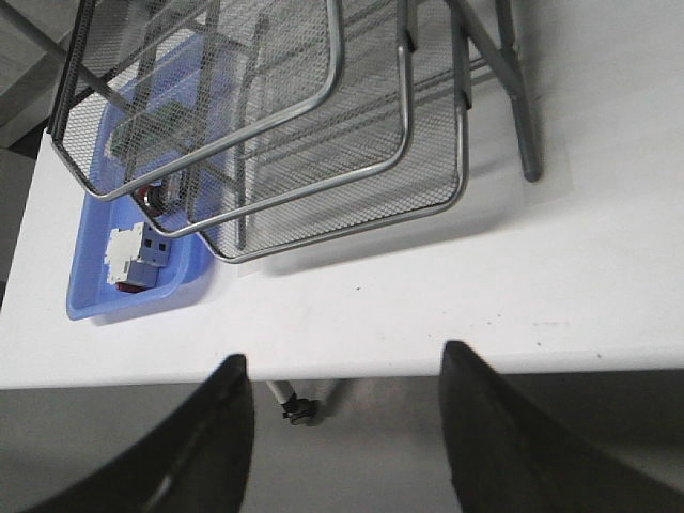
point (543, 237) depth value = 32.0 cm
which nearer point (120, 314) or point (328, 487) = point (120, 314)
camera-to-point (435, 392) distance = 123.2 cm
point (455, 445) to point (543, 237) straight line = 24.6 cm
